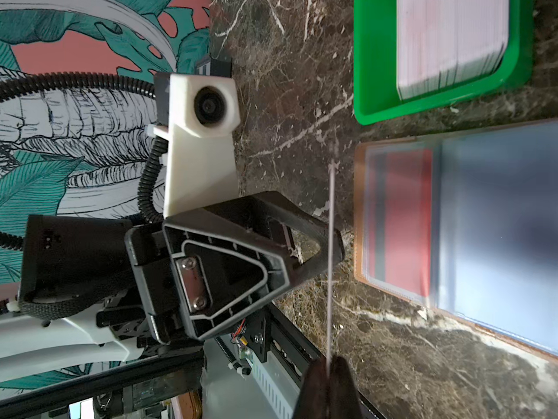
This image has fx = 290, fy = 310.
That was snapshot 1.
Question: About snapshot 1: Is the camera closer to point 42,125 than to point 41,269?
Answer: No.

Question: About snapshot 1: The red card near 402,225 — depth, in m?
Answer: 0.181

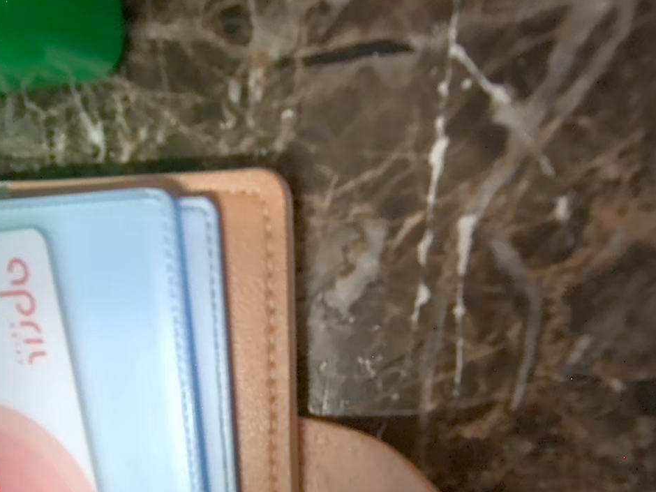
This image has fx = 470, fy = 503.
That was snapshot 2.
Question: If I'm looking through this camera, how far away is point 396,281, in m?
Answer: 0.079

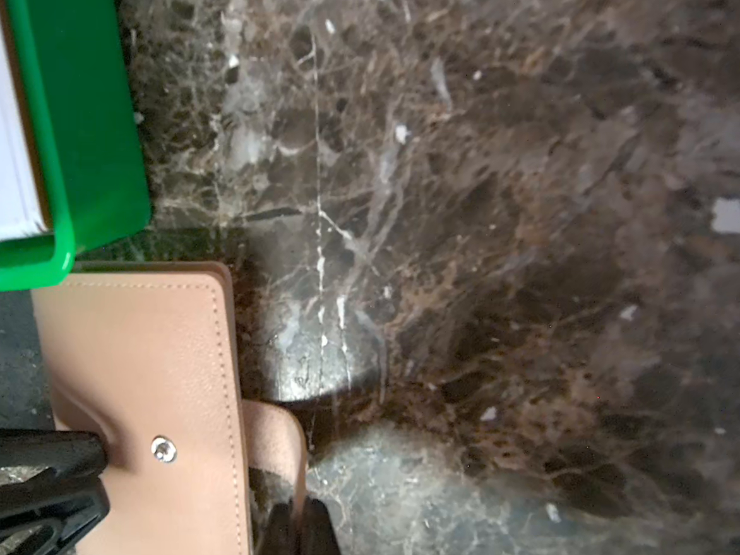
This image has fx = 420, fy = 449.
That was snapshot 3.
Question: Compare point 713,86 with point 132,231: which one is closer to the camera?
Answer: point 713,86

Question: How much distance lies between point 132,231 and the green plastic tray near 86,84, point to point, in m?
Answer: 0.038

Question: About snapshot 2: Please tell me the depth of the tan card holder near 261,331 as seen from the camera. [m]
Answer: 0.078

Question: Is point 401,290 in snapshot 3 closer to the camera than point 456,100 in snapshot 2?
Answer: No.

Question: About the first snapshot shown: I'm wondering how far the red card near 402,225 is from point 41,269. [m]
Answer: 0.221

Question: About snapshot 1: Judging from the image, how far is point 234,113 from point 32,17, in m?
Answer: 0.611

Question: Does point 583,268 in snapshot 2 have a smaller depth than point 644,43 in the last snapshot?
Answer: Yes.

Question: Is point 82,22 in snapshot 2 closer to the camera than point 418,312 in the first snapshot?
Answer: Yes.

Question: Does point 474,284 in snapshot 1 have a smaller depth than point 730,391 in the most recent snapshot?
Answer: No.

